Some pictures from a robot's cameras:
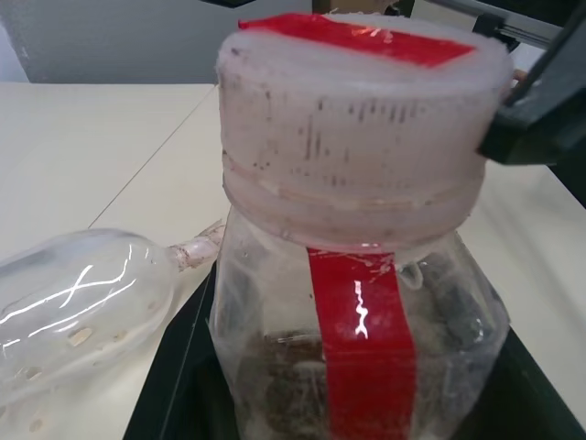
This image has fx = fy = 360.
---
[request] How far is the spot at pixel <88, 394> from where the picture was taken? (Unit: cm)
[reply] 16.2 cm
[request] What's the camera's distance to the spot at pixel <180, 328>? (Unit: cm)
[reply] 6.5 cm
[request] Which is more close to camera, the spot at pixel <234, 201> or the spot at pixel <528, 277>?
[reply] the spot at pixel <234, 201>
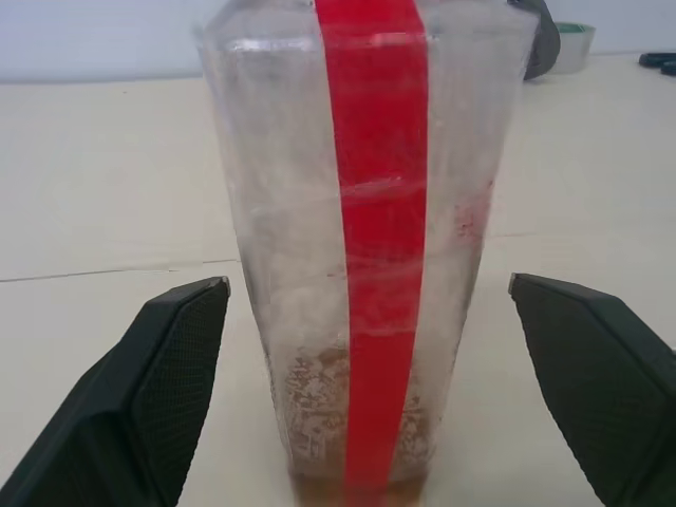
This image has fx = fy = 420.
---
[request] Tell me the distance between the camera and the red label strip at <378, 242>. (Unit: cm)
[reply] 6.5 cm
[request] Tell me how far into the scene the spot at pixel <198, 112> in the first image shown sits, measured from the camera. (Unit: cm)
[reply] 46.7 cm
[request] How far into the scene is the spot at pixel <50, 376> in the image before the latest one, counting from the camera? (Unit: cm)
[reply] 15.1 cm
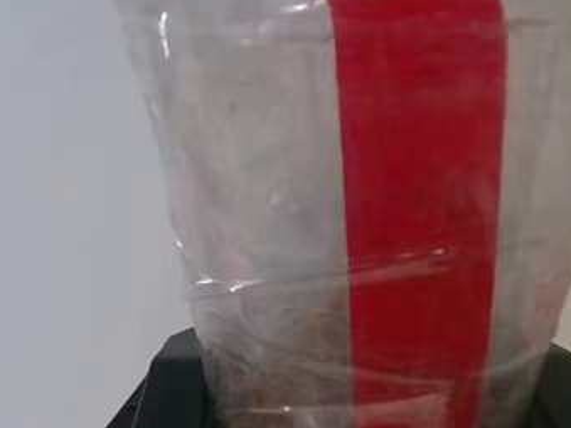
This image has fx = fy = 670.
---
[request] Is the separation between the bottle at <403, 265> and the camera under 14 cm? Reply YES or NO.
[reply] YES
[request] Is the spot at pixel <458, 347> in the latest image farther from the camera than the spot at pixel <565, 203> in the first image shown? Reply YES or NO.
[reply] NO
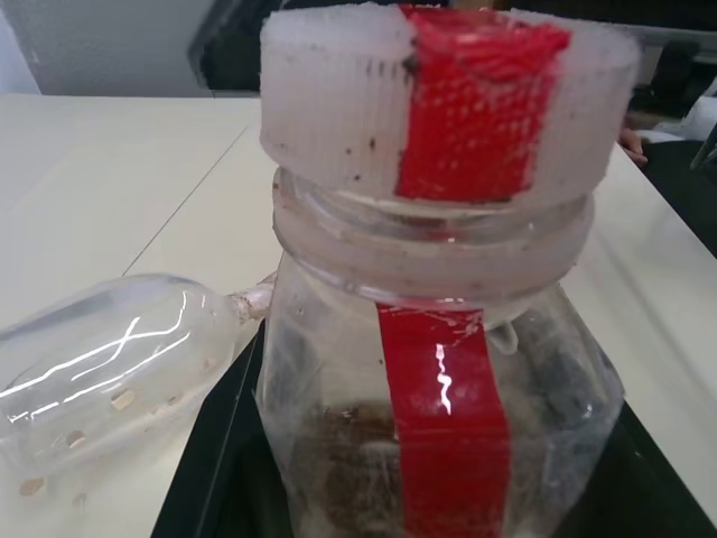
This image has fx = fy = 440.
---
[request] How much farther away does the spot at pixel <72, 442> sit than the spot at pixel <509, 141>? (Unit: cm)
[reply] 11.1 cm
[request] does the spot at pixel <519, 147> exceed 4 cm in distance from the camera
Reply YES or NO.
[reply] YES
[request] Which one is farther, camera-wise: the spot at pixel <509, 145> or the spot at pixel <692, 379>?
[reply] the spot at pixel <692, 379>
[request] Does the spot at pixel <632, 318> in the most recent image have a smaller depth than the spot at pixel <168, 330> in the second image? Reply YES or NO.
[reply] NO
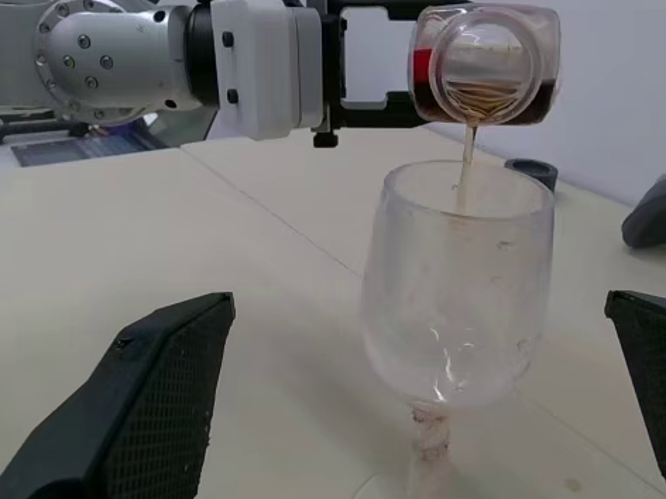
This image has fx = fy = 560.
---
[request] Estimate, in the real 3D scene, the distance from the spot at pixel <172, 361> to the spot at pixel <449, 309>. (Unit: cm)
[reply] 12.6 cm
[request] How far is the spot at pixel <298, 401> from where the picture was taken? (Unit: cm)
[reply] 34.5 cm
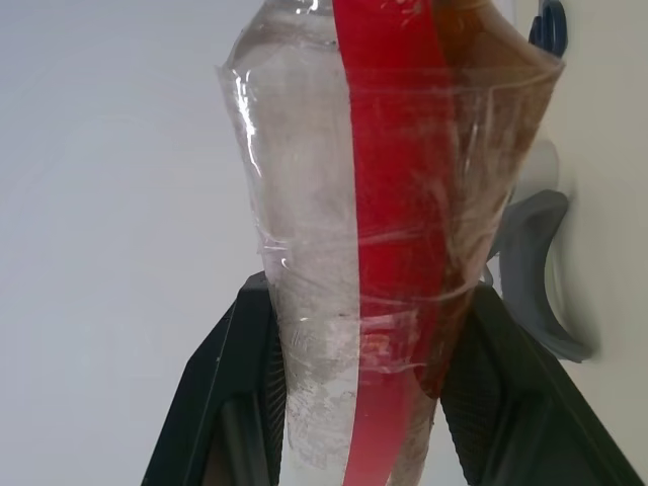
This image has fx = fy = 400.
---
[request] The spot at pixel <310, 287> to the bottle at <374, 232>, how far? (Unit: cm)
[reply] 1.4 cm
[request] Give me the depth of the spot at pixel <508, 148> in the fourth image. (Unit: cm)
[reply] 6.3 cm
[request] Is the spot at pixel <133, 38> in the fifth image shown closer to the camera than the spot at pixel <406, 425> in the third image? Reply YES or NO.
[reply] NO
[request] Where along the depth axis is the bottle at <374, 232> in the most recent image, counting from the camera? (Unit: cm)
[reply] 5.8 cm
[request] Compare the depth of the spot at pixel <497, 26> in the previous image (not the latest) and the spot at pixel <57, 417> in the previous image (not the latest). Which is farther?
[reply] the spot at pixel <497, 26> in the previous image (not the latest)
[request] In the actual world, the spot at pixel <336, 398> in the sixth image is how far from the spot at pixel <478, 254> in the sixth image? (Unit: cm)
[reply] 3.7 cm
